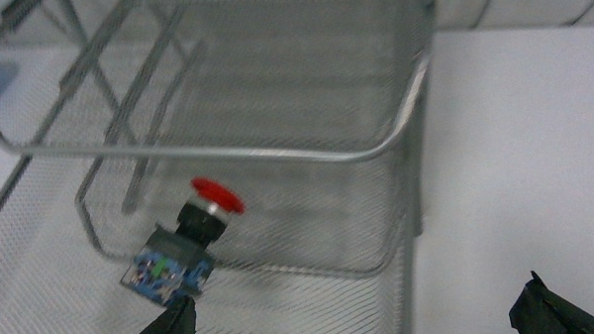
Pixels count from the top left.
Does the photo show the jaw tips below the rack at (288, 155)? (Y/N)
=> Y
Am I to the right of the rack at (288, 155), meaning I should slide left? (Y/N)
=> Y
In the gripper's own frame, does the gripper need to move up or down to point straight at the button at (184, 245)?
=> down
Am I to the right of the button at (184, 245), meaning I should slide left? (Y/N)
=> Y
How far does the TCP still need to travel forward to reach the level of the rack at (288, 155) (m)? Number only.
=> 0.114
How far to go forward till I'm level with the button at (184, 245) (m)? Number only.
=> 0.113
